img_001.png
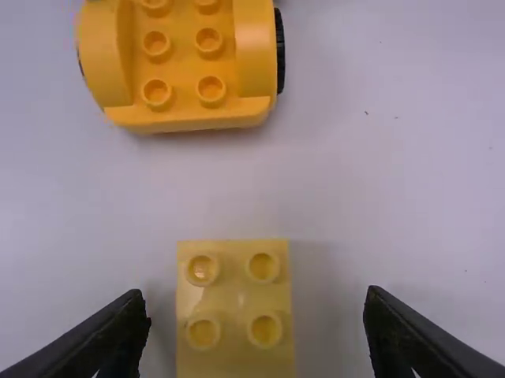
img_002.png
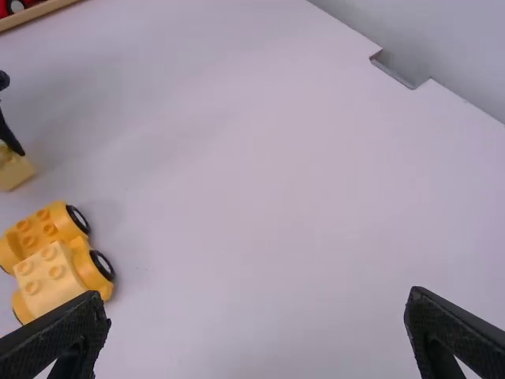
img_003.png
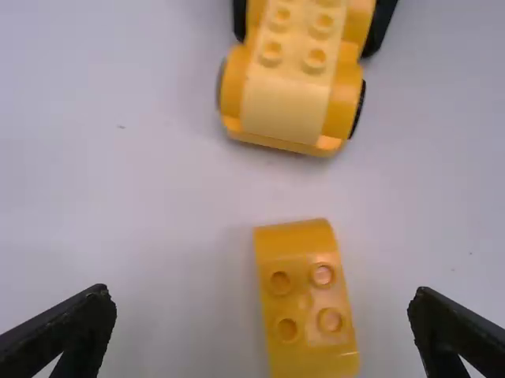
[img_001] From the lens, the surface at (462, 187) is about 11.4 centimetres away.
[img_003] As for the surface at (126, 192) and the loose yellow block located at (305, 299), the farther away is the surface at (126, 192).
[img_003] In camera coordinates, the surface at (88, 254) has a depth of 13.6 centimetres.
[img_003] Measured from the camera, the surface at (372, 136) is 14.8 centimetres away.
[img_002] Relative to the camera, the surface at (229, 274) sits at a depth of 23.9 centimetres.
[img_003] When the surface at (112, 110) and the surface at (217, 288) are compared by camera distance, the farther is the surface at (112, 110).
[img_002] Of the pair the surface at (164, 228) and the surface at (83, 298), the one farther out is the surface at (164, 228).
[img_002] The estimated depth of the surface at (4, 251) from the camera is 22.1 centimetres.
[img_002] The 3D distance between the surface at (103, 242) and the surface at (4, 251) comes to 6.5 centimetres.
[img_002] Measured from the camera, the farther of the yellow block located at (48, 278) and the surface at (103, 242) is the surface at (103, 242).
